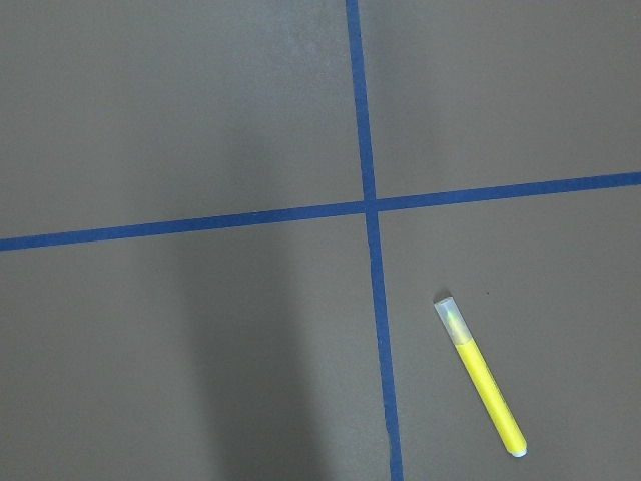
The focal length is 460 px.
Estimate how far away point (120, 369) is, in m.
0.39
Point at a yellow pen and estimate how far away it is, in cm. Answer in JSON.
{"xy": [448, 311], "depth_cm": 36.6}
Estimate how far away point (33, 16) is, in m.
0.39
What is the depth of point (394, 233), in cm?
37.4
